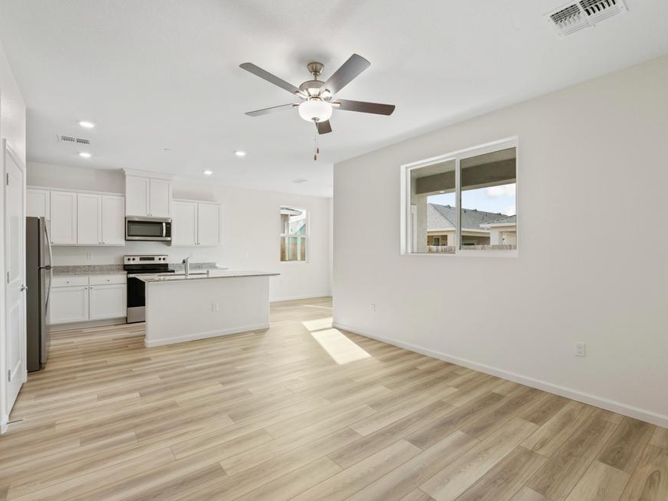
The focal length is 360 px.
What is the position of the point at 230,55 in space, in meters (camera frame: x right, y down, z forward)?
(-0.74, -1.39, 2.56)

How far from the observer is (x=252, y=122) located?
3866 mm

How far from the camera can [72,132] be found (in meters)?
4.23

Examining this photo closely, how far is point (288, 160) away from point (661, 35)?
14.0ft

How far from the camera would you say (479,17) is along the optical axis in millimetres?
2116

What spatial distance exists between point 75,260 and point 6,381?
3.93m

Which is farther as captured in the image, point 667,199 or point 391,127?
point 391,127

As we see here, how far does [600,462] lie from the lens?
208 cm

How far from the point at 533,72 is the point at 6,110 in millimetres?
3919

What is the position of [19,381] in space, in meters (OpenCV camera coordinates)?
(-2.71, 1.13, 3.12)

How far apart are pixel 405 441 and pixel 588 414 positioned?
1512 mm

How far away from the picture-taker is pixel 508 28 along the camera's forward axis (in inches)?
86.8

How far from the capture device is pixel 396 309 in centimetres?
457

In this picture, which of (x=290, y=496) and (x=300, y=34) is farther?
(x=300, y=34)

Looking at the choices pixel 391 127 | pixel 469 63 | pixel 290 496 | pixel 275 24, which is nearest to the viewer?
pixel 290 496

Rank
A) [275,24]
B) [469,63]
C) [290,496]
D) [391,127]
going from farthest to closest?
[391,127] > [469,63] > [275,24] > [290,496]

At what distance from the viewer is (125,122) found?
3897mm

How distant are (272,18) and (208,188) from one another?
5.63m

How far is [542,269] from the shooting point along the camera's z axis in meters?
3.13

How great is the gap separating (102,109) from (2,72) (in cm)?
103

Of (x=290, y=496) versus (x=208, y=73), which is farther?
(x=208, y=73)

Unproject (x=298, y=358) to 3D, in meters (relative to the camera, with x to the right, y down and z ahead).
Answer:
(-0.40, 1.22, 4.04)

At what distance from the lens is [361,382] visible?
130 inches
